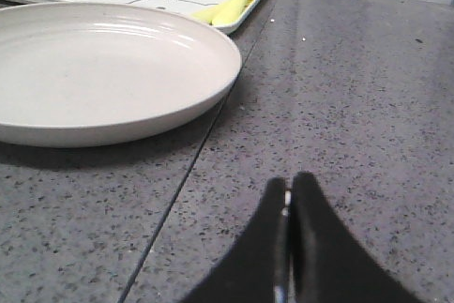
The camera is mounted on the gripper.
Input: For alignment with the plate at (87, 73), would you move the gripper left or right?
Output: left
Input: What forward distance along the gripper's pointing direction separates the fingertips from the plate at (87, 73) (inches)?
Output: Looks like 8.3 in.
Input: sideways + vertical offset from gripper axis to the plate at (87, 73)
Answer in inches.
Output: The gripper should go 5.6 in left and 1.4 in down.
